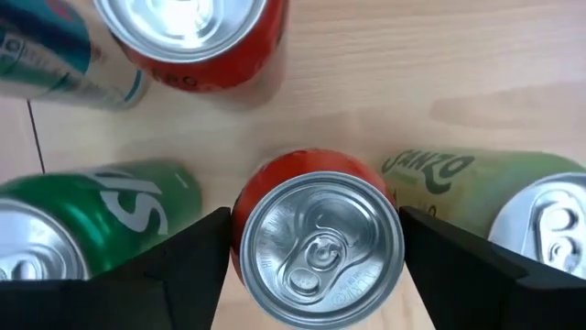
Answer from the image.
I want to know how far the upright red can at 315,243 is from the camera. (Unit: cm)

9.2cm

Let me know the depth of the spot at pixel 449,136. (Unit: cm)

21.5cm

distance from camera to the spot at pixel 339,107? (Unit: cm)

21.3cm

Can you tell me which is farther away, the spot at pixel 265,137 or the spot at pixel 399,164?

the spot at pixel 265,137

Guess how far the spot at pixel 412,79 is from the lens. (Unit: cm)

21.1cm

Compare the depth of the spot at pixel 343,129 and the spot at pixel 35,214. Which is farther?

the spot at pixel 343,129

